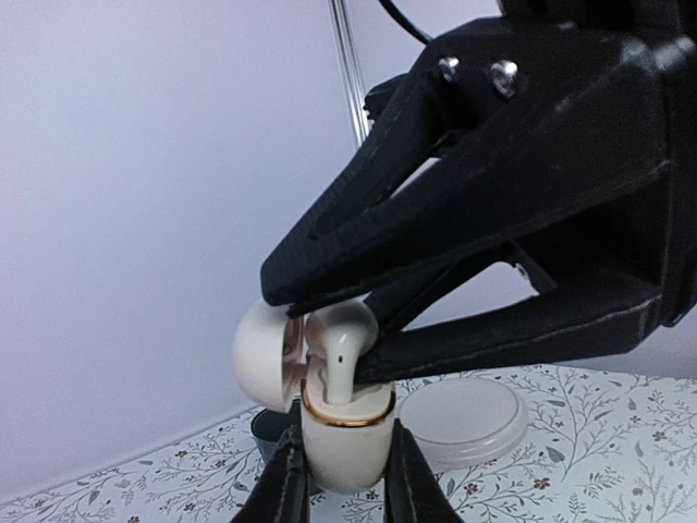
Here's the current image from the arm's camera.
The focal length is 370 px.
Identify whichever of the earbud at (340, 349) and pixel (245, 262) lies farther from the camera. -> That's pixel (245, 262).
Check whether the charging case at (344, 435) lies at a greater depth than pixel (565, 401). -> No.
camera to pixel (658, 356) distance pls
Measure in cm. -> The camera is 42.3 cm from pixel (658, 356).
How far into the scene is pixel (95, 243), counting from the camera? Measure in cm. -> Maybe 45.2 cm.
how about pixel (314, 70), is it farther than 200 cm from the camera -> No.
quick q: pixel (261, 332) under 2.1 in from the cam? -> No.
